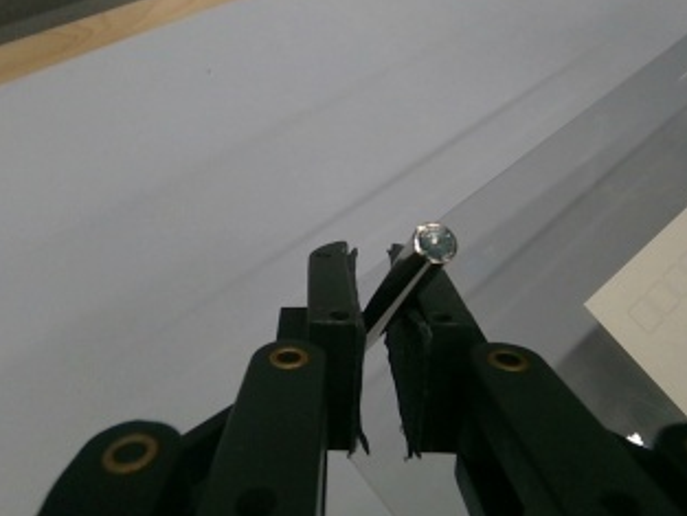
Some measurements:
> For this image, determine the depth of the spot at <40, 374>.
18.7 cm.
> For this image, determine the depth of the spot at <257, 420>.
6.0 cm.
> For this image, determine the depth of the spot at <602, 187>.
27.3 cm.
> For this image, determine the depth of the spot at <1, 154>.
24.2 cm.
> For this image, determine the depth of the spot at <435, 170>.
26.7 cm.
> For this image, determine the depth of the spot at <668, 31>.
36.4 cm.
